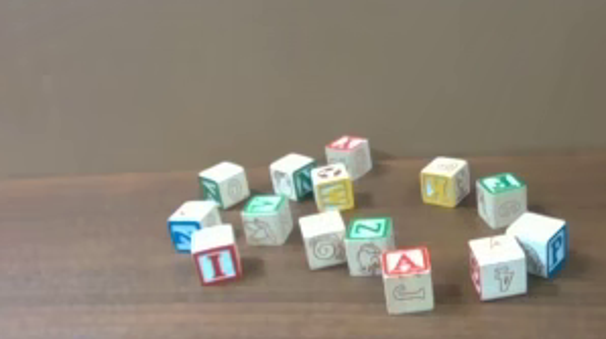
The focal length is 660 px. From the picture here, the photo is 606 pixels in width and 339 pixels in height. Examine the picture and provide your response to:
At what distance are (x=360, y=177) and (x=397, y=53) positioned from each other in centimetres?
11.8

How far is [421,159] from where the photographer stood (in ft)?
2.061

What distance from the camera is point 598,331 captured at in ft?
1.196

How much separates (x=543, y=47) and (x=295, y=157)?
24.1 cm

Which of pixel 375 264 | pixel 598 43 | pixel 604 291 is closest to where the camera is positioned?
pixel 604 291

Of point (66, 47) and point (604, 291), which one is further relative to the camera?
point (66, 47)

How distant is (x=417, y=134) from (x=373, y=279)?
21.0 cm

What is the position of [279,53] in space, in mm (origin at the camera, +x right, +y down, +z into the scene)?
(-19, -108, 625)

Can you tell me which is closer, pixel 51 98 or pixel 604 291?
pixel 604 291

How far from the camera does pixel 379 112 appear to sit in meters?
0.625

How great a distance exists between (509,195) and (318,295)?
0.525 feet

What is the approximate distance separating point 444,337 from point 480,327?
23mm

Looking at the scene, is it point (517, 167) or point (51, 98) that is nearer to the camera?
point (517, 167)

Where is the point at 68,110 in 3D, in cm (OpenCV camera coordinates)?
(-23.6, -6.0, 71.2)

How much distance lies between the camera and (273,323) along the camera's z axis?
433 mm

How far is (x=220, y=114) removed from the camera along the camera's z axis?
670mm

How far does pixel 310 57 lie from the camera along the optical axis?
62.0 cm

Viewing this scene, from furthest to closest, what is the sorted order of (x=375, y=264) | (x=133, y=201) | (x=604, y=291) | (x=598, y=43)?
1. (x=133, y=201)
2. (x=598, y=43)
3. (x=375, y=264)
4. (x=604, y=291)

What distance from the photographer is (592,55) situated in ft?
1.804

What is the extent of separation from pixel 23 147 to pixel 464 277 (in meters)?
0.517

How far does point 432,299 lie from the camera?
0.425 metres

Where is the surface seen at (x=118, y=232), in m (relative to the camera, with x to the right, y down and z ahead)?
(-0.157, 0.055, 0.598)

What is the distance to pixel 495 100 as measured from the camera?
59.1 centimetres
